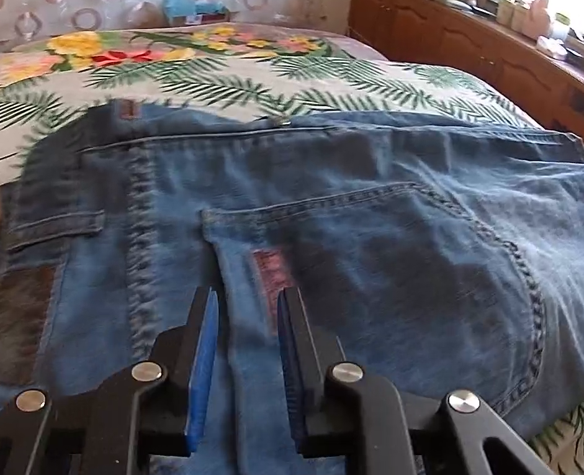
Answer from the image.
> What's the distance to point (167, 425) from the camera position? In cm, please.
around 6.6 centimetres
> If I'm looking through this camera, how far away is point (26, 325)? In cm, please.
around 13.2 centimetres
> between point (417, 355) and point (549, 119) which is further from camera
point (549, 119)
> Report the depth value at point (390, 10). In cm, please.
around 171.9 centimetres
